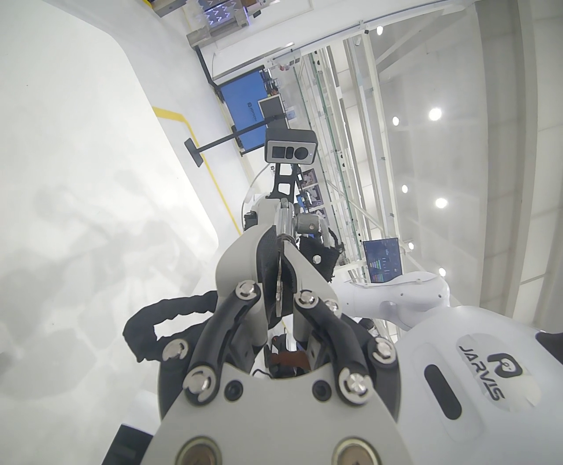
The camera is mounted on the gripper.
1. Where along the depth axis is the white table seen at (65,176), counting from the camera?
275 mm
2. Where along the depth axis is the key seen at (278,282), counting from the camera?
124 mm
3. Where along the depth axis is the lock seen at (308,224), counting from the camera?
182 mm
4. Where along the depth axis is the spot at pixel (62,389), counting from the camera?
200 mm
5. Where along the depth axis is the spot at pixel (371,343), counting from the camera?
73 mm
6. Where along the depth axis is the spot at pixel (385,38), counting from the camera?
3303 mm
